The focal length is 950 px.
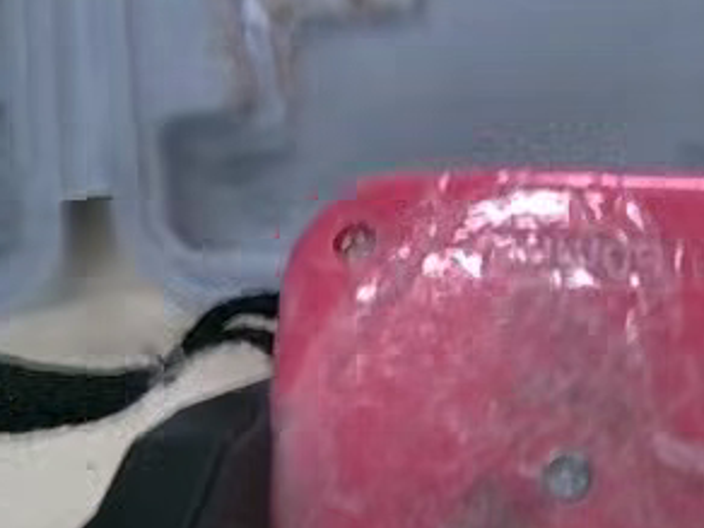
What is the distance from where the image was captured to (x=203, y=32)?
155mm

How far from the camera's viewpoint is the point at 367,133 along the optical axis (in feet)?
0.550

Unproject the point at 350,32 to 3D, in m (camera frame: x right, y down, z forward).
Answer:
(0.000, -0.040, 0.169)

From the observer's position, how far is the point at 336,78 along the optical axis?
168 millimetres

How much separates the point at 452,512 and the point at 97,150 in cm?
9.9

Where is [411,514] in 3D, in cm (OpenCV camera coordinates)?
(0.5, 2.1, 8.0)

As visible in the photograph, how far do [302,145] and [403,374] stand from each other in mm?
91

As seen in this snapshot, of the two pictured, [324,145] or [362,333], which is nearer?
[362,333]

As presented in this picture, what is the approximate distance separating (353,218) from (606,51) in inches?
3.80

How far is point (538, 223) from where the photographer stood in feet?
0.277

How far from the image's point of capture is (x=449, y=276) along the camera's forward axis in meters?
0.084

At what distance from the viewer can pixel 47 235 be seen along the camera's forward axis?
0.526 feet

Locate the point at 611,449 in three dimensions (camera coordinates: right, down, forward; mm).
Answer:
(22, 16, 78)

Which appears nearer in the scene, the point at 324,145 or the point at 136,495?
the point at 136,495

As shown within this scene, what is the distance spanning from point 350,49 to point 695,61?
0.201 ft

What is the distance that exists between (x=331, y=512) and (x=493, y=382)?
0.018 metres

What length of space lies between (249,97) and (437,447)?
9.4 centimetres

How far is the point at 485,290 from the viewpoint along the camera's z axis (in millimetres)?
83

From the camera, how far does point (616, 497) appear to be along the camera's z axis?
0.077 m

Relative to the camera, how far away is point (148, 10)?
0.512 ft

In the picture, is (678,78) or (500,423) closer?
(500,423)
